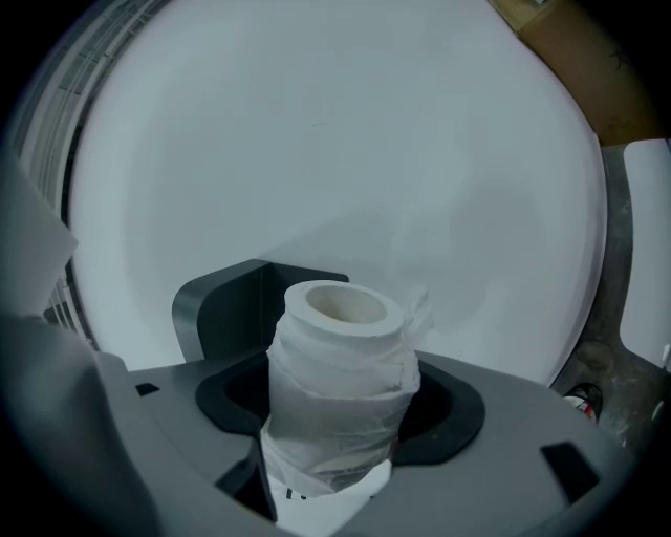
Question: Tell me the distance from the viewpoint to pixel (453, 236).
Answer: 130 mm

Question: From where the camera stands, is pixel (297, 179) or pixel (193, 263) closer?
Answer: Pixel (297, 179)

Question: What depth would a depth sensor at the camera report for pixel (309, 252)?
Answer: 143 mm

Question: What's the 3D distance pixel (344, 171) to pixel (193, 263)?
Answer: 196 mm

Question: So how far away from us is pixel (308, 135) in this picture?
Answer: 117 mm

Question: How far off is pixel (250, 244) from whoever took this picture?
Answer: 144 mm

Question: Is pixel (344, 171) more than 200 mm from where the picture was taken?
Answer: No

